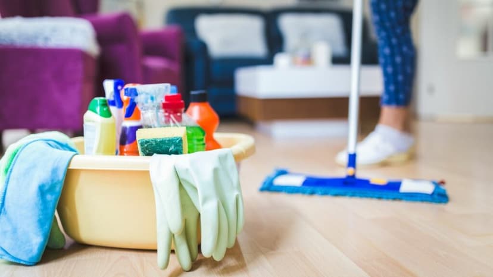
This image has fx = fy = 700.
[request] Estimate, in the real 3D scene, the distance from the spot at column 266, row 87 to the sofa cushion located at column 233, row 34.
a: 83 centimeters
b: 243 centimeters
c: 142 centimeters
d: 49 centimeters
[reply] c
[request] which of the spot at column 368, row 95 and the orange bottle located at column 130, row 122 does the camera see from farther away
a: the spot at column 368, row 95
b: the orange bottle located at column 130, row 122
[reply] a
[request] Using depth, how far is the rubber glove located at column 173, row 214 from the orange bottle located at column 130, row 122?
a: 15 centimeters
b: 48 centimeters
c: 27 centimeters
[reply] c
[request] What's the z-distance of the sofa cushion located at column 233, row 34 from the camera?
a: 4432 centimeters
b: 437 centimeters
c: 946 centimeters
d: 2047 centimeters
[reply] b
